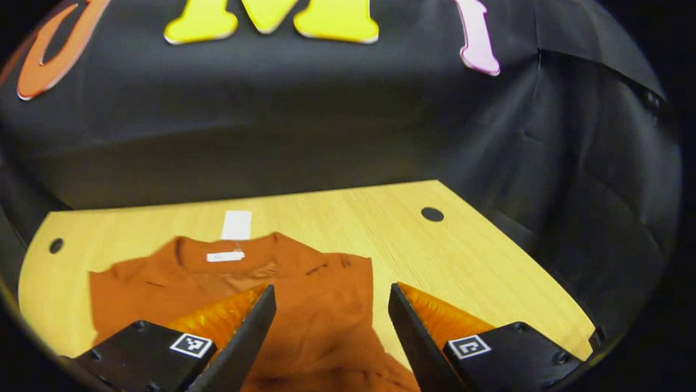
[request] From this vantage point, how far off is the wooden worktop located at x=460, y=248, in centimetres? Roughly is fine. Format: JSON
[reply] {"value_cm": 43}
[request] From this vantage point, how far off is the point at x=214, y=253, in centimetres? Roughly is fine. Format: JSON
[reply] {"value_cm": 33}
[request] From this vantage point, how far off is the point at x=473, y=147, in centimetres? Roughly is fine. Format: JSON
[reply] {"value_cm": 57}
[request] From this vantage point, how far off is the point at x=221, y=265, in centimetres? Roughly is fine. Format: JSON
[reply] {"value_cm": 31}
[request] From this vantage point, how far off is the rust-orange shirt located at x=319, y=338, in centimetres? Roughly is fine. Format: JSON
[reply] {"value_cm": 24}
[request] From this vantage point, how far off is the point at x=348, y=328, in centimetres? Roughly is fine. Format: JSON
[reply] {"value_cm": 26}
